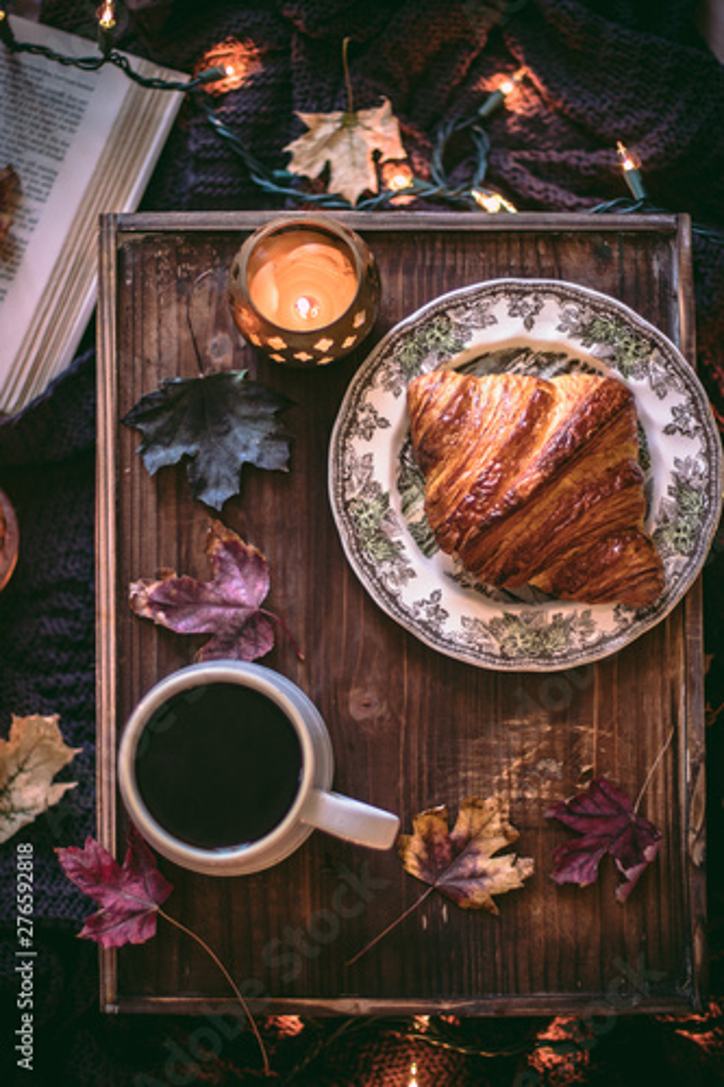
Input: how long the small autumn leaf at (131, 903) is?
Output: approx. 15.2 centimeters
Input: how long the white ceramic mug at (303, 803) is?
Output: approx. 13.3 centimeters
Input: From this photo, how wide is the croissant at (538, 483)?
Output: approx. 11.7 centimeters
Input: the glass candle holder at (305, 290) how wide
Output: approx. 7.5 centimeters
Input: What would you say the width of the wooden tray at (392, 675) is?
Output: approx. 32.2 centimeters
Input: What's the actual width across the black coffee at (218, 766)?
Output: approx. 7.7 centimeters
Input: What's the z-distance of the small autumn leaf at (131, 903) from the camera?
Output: approx. 69.0 centimeters
